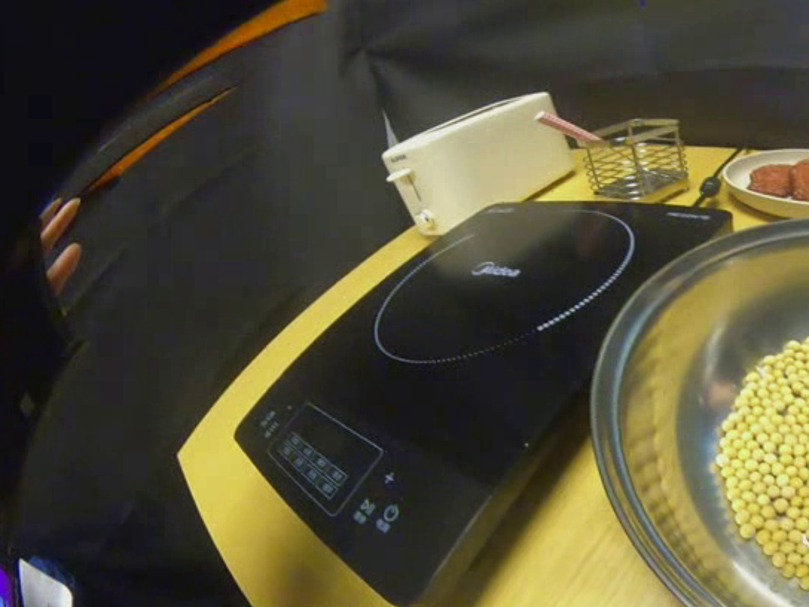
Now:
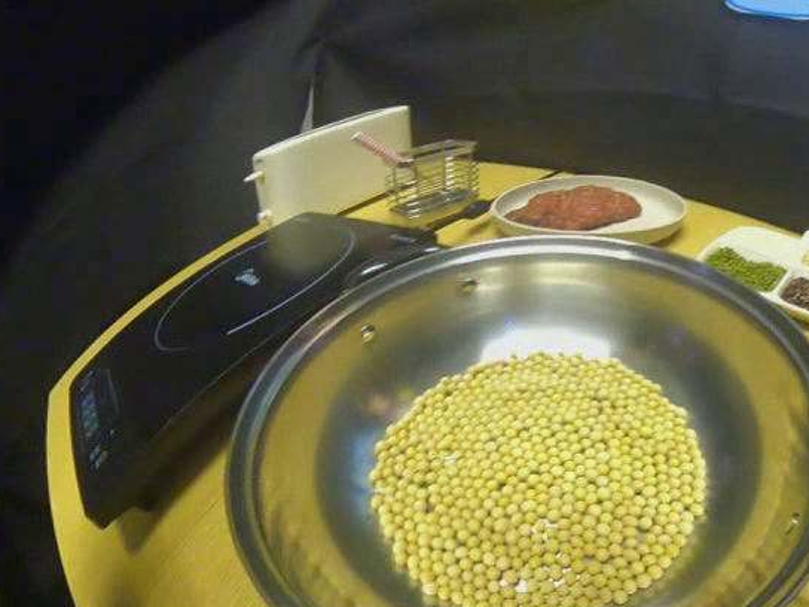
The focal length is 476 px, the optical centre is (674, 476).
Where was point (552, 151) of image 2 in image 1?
[723, 129]
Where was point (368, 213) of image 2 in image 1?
[561, 204]
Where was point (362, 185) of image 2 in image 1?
[531, 174]
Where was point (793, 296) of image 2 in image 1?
out of view
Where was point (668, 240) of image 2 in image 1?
out of view
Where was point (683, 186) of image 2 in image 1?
out of view
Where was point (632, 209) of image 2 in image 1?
out of view
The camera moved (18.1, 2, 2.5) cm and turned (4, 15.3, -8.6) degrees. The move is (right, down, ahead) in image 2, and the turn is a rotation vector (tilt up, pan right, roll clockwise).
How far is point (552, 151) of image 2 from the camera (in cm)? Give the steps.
Match in image 1: (723, 129)
Lens distortion: too large to triangulate
Depth ≈ 51.8 cm
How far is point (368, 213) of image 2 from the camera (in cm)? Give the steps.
Match in image 1: (561, 204)
Lens distortion: too large to triangulate
Depth ≈ 41.1 cm
